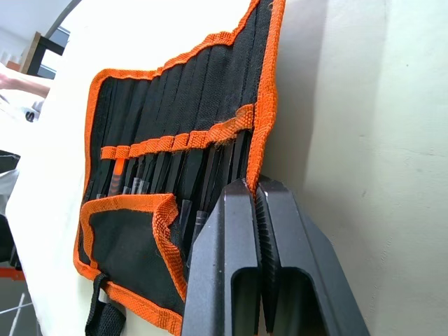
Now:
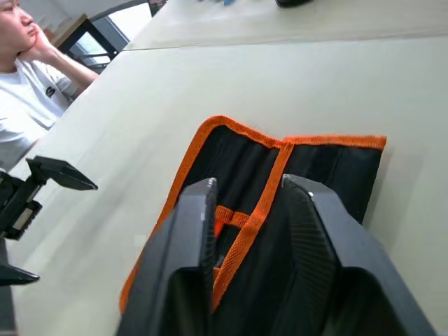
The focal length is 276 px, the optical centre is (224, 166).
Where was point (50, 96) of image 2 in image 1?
[31, 120]
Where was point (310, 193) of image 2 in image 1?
on the gripper
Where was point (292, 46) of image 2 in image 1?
out of view
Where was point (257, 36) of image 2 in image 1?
out of view
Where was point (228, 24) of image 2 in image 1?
out of view
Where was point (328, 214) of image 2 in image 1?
on the gripper
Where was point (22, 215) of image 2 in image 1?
out of view
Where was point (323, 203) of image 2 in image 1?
on the gripper
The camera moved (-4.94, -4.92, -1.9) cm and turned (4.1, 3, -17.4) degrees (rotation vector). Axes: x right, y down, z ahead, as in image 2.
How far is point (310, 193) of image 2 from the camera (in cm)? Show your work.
In image 1: it moves with the camera, so can't triangulate
Depth by eye ≈ 7.7 cm
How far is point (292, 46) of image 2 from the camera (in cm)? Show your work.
In image 1: out of view, so can't triangulate
Depth by eye ≈ 25.8 cm
